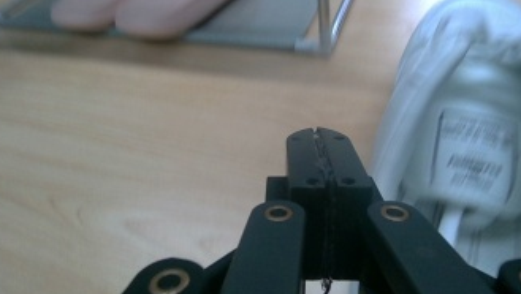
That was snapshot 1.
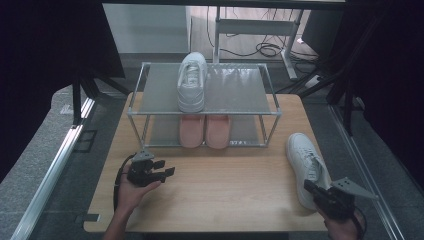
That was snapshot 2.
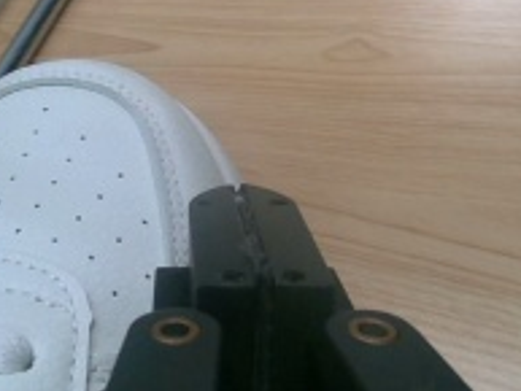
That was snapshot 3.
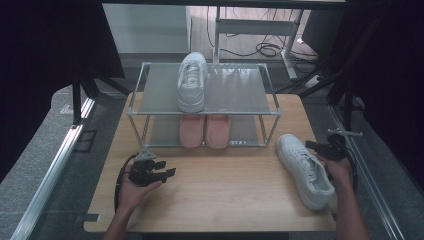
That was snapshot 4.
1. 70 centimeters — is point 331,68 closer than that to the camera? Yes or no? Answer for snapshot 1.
Yes.
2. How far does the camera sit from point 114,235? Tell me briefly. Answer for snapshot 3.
Roughly 12.6 centimeters.
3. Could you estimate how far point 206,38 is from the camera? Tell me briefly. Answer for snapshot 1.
Looks like 36.2 centimeters.
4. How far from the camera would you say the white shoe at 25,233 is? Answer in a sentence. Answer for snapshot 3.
The camera is 12.9 centimeters from the white shoe at 25,233.
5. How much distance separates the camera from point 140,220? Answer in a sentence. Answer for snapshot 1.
It's roughly 24.2 centimeters from the lens.
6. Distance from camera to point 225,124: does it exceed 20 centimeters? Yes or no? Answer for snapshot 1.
Yes.
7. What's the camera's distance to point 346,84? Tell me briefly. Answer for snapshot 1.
28.8 centimeters or so.
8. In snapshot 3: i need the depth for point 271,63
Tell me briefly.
Looks like 21.0 centimeters.
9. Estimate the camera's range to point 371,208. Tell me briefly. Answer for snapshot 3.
17.3 centimeters or so.
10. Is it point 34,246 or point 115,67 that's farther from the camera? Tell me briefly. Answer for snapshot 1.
point 115,67
